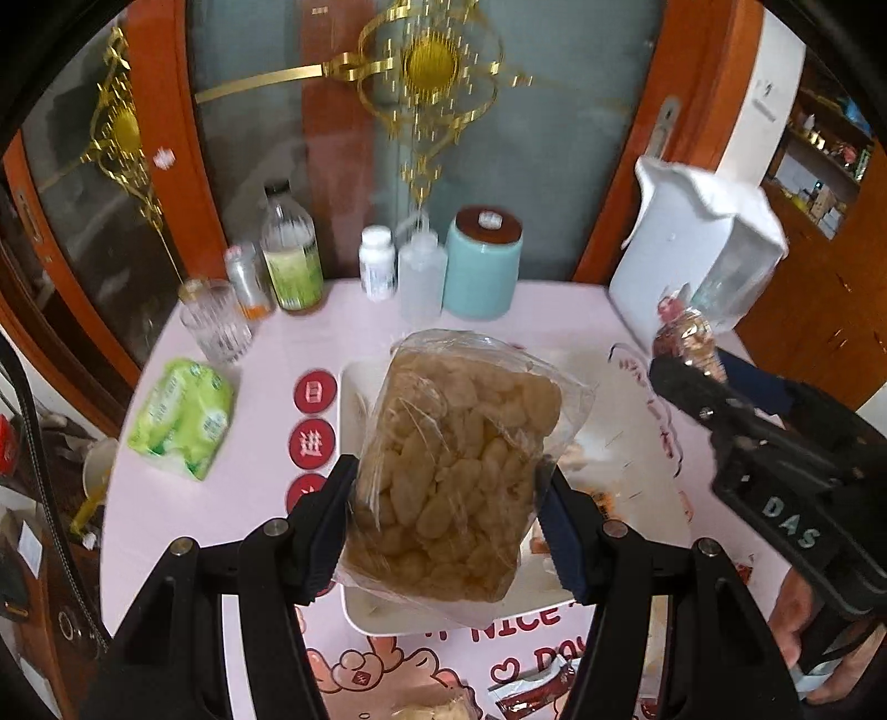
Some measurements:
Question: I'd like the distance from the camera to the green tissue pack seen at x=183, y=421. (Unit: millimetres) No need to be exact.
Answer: 305 mm.

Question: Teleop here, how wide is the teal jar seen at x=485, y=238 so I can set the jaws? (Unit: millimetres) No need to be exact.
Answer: 92 mm.

